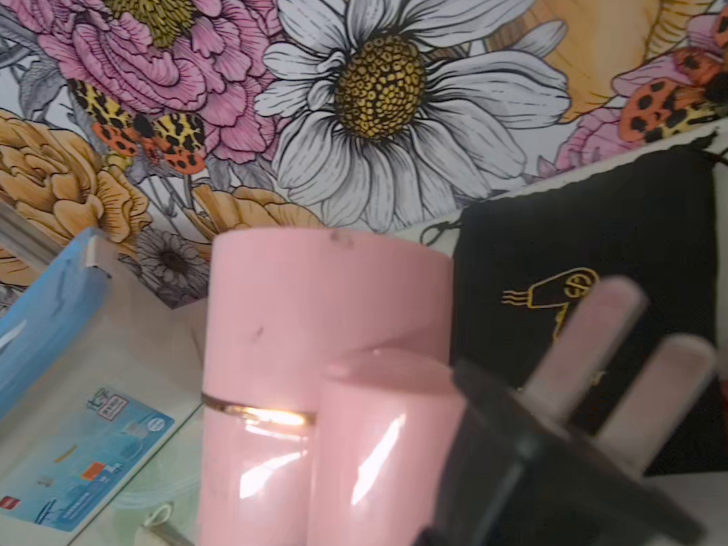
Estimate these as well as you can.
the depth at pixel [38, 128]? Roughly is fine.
Approximately 594 mm.
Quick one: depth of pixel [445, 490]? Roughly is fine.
It's 60 mm away.
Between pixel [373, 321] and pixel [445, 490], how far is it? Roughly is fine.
About 35 mm apart.
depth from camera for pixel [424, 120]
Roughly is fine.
It's roughly 469 mm from the lens.
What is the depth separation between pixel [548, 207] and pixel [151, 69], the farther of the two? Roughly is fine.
110 mm more distance.
